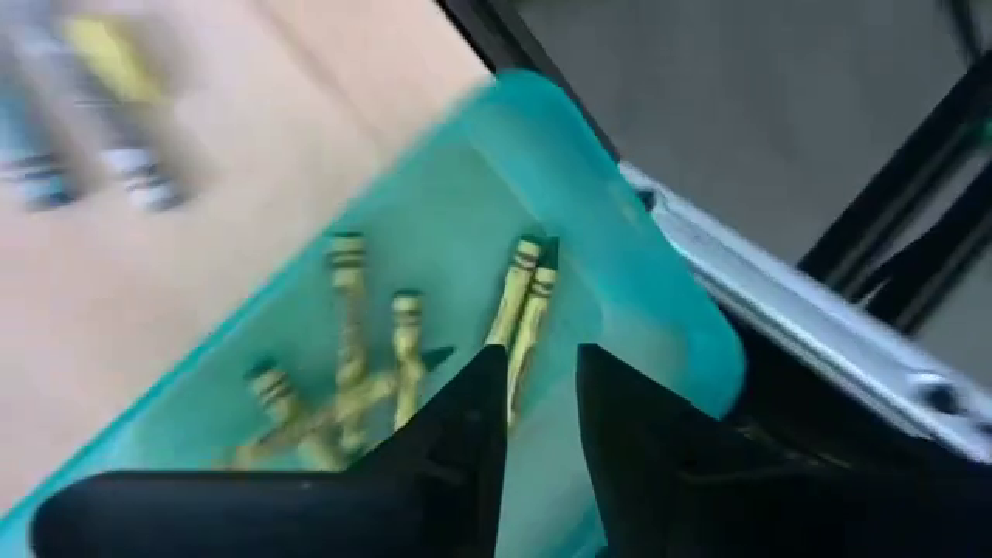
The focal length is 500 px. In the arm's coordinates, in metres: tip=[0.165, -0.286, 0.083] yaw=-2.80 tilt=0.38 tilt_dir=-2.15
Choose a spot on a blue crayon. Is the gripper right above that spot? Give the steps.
Blue crayon: at (33, 171)
Where the gripper would land: (454, 304)
Offset right in the picture ≈ -0.128 m
Offset up in the picture ≈ 0.048 m
Picture right, in the arm's axes = (cos(yaw), sin(yaw)) = (cos(-2.80), sin(-2.80)) = (-0.942, -0.335)
Picture up, in the arm's axes = (-sin(yaw), cos(yaw)) = (0.335, -0.942)
Move = offset right × picture right + offset up × picture up = -0.128 × (-0.942, -0.335) + 0.048 × (0.335, -0.942) = (0.137, -0.002) m
New position = tip + move = (0.165, -0.286) + (0.137, -0.002) = (0.302, -0.288) m
Length of the move = √(0.137² + (-0.002)²) = 0.137 m
Lined up (within 0.02 m)? 0.137 ≥ 0.02, so no
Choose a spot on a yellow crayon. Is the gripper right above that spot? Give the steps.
Yellow crayon: at (529, 247)
Where the gripper would land: (454, 304)
Offset right in the picture ≈ 0.030 m
Offset up in the picture ≈ 0.021 m
Picture right, in the arm's axes = (cos(yaw), sin(yaw)) = (cos(-2.80), sin(-2.80)) = (-0.942, -0.335)
Picture up, in the arm's axes = (-sin(yaw), cos(yaw)) = (0.335, -0.942)
Move = offset right × picture right + offset up × picture up = 0.030 × (-0.942, -0.335) + 0.021 × (0.335, -0.942) = (-0.021, -0.030) m
New position = tip + move = (0.165, -0.286) + (-0.021, -0.030) = (0.144, -0.316) m
Length of the move = √((-0.021)² + (-0.030)²) = 0.037 m
Lined up (within 0.02 m)? 0.037 ≥ 0.02, so no
